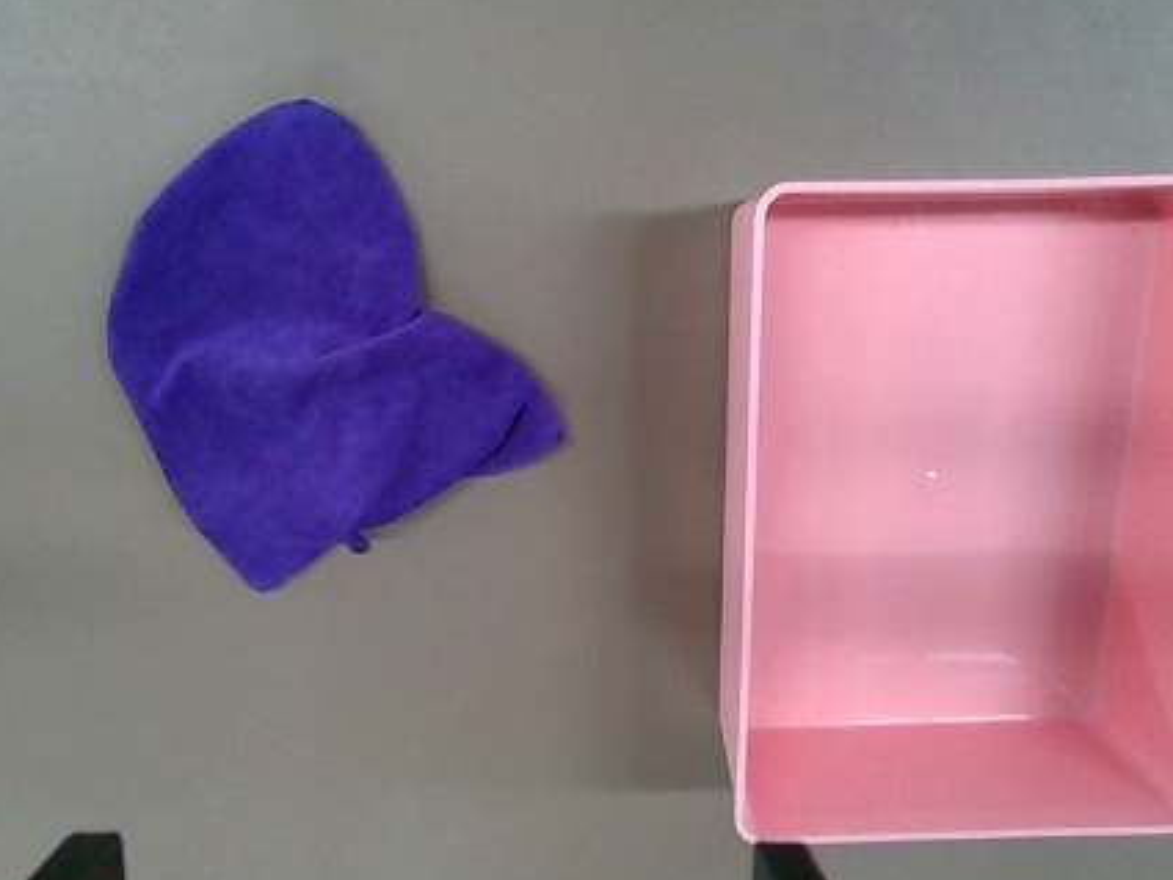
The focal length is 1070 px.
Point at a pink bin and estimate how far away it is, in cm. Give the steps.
Position in the image: (1006, 387)
Edges: (1019, 183), (1019, 834)
Apparent size = 834 - 183 = 651 px
True size: about 32.9 cm
Depth = focal length * true size / apparent size = 1070 * 32.9 / 651 = 54.1 cm
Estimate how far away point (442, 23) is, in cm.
52.6
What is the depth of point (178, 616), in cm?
61.1
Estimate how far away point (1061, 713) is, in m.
0.622
